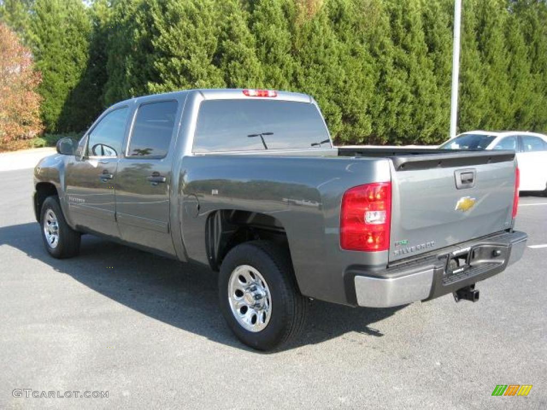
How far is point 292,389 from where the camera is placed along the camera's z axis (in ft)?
11.3

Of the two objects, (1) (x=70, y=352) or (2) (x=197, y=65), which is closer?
(1) (x=70, y=352)

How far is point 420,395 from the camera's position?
3.35 meters

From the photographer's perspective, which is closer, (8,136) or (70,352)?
(70,352)

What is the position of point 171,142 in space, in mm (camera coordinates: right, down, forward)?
(-884, -538, 4660)

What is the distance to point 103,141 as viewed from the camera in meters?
5.75

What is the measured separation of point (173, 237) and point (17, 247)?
383cm

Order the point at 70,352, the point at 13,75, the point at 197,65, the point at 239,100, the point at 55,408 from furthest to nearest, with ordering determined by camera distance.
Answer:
the point at 13,75
the point at 197,65
the point at 239,100
the point at 70,352
the point at 55,408

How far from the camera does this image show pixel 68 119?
28.6 metres

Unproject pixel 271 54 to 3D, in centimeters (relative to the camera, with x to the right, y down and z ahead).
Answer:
(-10, -600, 2145)

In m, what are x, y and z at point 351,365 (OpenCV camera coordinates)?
(0.54, 1.12, 3.77)

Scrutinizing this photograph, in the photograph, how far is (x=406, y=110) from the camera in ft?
76.1

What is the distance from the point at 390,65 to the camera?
22.9m

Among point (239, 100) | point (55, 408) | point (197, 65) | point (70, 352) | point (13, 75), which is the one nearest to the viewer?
point (55, 408)

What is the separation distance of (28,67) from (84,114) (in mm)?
3991

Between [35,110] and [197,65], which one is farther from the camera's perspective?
[35,110]

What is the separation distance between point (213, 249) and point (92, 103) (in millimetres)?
26486

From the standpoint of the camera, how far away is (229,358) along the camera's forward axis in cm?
390

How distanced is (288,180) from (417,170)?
85 cm

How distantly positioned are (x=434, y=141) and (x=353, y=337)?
22.0 m

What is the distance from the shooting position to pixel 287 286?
3748 millimetres

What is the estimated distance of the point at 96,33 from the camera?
93.5 feet

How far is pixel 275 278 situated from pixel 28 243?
17.1 ft
